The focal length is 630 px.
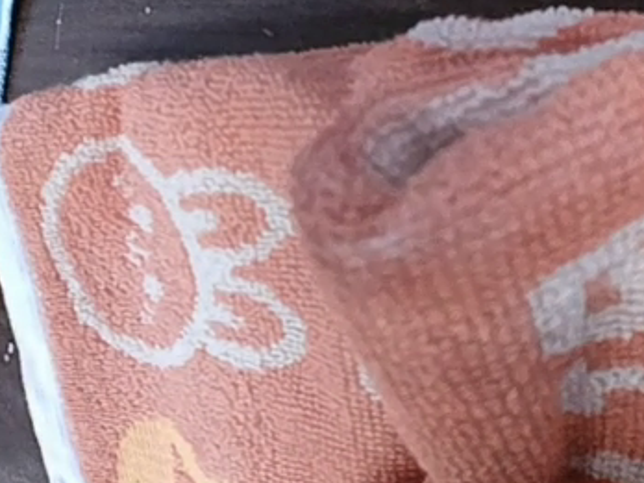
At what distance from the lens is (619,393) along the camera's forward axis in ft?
0.200

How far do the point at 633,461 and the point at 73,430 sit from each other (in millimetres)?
127

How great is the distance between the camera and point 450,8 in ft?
0.317

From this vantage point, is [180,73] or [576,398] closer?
[576,398]

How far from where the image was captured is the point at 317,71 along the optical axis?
9.2 cm

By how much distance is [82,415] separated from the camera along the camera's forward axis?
0.141 metres

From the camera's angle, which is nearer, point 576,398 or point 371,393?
point 576,398

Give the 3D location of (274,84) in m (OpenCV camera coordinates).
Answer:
(-0.008, -0.024, 0.094)

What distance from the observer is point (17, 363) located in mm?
209

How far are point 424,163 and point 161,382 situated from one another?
94mm

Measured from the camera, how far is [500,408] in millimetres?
60

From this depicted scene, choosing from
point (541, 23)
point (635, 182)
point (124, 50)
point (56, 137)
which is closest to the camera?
point (635, 182)

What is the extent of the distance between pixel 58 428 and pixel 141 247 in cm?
5.9

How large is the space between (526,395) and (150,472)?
0.342 ft

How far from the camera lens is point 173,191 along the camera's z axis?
0.109 metres

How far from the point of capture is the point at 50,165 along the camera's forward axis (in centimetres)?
12.1

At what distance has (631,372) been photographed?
59 mm

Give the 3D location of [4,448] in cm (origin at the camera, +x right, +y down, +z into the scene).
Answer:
(-13.5, 8.7, 23.4)

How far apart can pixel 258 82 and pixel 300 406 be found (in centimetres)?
5.3

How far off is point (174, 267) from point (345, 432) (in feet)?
0.145

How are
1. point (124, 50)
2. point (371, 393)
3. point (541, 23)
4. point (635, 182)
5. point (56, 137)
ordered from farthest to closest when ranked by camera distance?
1. point (124, 50)
2. point (56, 137)
3. point (371, 393)
4. point (541, 23)
5. point (635, 182)

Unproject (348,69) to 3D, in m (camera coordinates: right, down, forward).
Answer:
(0.004, -0.025, 0.089)

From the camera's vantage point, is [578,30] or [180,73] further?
[180,73]
